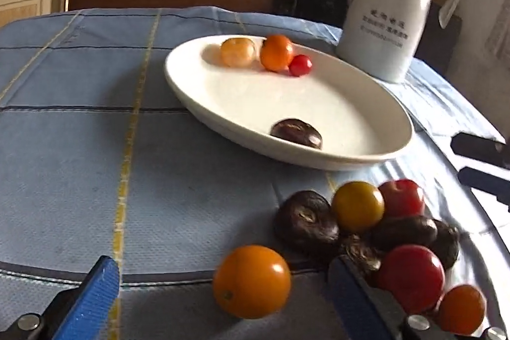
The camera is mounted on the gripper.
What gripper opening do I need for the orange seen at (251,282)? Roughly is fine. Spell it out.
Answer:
four centimetres
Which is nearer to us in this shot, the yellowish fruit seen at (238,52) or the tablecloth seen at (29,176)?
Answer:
the tablecloth
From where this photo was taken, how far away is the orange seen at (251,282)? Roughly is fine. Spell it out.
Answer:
thirteen centimetres
